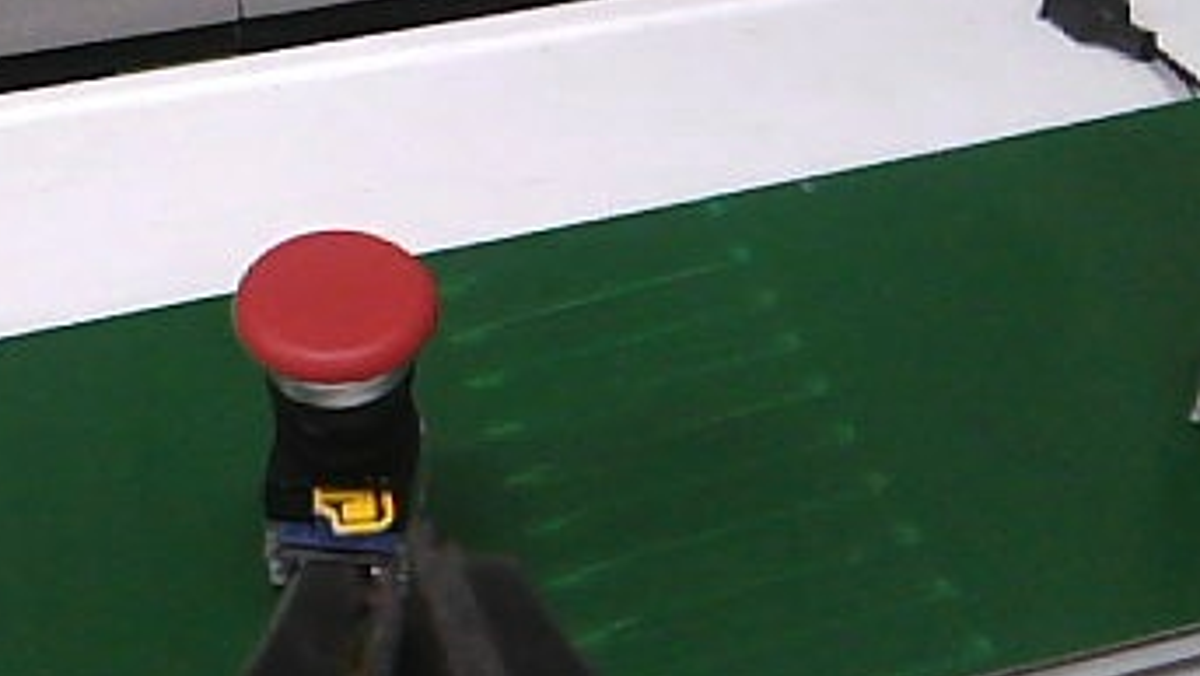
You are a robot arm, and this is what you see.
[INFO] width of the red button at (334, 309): 3.7 cm
